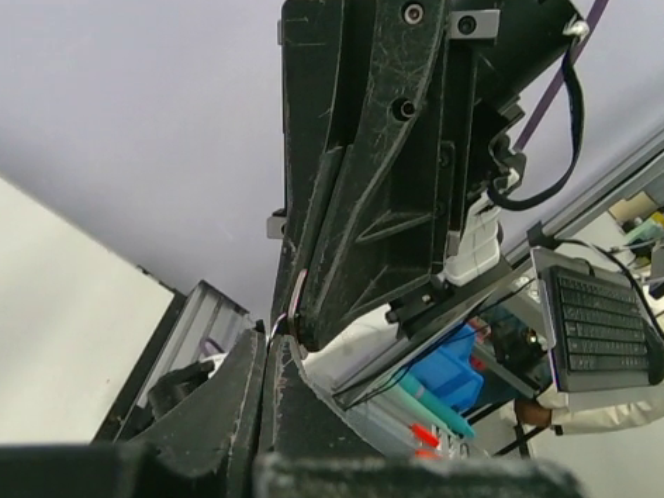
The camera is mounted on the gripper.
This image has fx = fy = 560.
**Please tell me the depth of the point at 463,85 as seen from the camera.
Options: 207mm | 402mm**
207mm

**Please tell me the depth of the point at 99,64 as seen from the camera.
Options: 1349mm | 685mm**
685mm

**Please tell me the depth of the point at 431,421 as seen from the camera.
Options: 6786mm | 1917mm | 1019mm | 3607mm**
1019mm

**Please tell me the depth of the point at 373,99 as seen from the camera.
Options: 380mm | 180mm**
180mm

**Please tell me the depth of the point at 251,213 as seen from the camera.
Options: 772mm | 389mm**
772mm

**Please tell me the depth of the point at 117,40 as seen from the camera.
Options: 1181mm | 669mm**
669mm

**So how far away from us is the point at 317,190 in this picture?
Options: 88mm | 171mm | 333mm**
171mm

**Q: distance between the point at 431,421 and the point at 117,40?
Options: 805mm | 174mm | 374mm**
805mm

